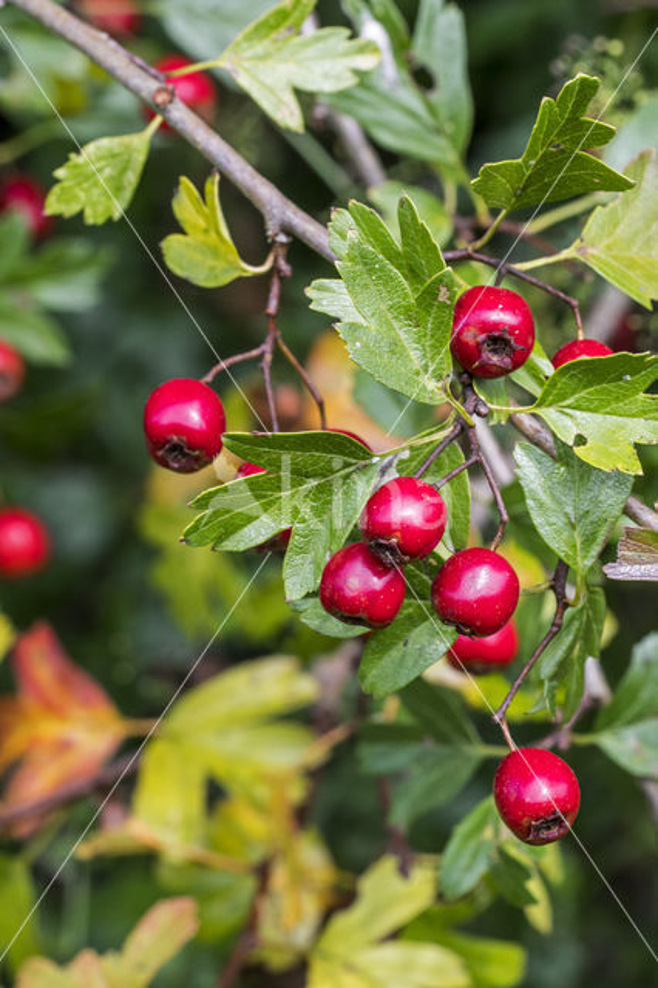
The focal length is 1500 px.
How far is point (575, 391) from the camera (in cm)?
17.5
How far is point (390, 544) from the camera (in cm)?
16.8
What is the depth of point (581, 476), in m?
0.182
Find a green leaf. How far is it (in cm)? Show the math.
Pixel: (393, 303)
Edges: (363, 206), (417, 400)
Size in the image = sqrt((417 - 363)^2 + (400 - 206)^2) = 201 px
Actual size: about 2.3 cm
Depth = focal length * actual size / size in the image = 1500 * 2.3 / 201 = 17.2 cm
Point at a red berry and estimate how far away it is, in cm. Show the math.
Pixel: (536, 795)
Edges: (519, 747), (552, 842)
Size in the image = sqrt((552 - 519)^2 + (842 - 747)^2) = 101 px
Actual size: about 1.2 cm
Depth = focal length * actual size / size in the image = 1500 * 1.2 / 101 = 17.8 cm
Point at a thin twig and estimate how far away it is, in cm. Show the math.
Pixel: (542, 644)
Edges: (501, 727), (567, 567)
Size in the image = sqrt((567 - 501)^2 + (727 - 567)^2) = 173 px
Actual size: about 2.1 cm
Depth = focal length * actual size / size in the image = 1500 * 2.1 / 173 = 18.2 cm
